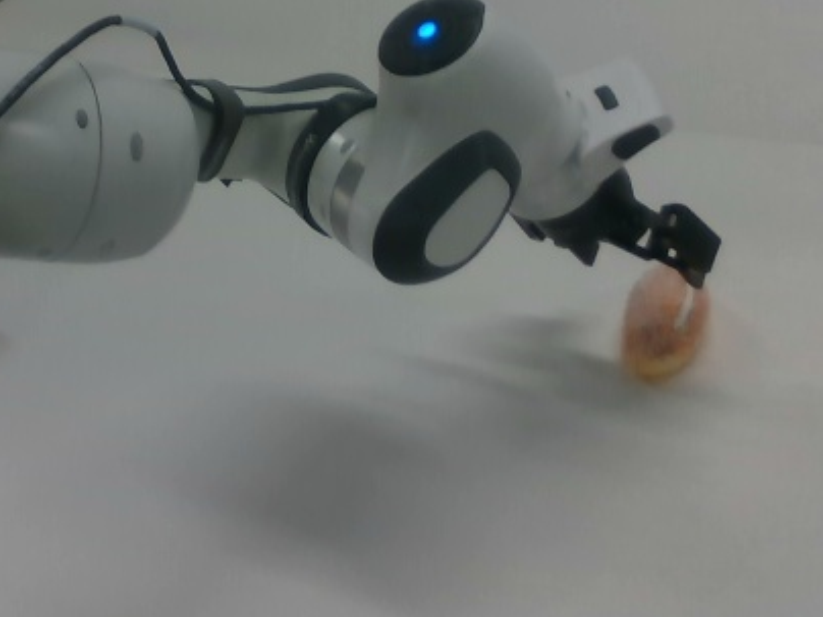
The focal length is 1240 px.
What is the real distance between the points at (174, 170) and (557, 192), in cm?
31.0
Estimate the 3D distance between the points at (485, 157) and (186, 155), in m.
0.21
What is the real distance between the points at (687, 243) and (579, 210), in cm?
8.9
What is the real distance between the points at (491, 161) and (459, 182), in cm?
2.5
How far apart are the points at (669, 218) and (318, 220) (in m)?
0.26
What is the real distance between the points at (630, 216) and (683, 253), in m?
0.05
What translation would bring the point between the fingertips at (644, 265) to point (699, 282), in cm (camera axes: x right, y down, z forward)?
2.8, 0.8, -4.2
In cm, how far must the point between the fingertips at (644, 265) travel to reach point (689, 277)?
5.5
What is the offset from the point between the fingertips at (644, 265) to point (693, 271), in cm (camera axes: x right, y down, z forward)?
1.8, -0.1, -5.6
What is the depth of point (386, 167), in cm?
75.6
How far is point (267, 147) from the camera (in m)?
0.82
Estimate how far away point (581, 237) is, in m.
0.88
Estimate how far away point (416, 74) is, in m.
0.74
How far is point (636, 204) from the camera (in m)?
0.88
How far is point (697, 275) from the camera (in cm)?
92.8
